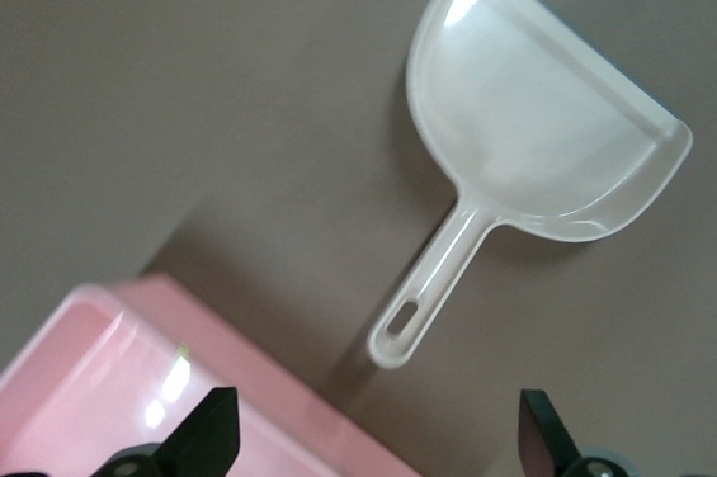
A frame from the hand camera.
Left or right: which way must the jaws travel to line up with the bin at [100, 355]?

Left

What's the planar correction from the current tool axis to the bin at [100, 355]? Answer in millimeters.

Left: 238 millimeters and down: 56 millimeters

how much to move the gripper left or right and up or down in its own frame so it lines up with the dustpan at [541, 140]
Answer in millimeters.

Right: 118 millimeters and up: 118 millimeters

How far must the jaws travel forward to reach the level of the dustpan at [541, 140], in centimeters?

25.3 centimeters

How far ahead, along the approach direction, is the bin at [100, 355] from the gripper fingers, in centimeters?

22.3 centimeters

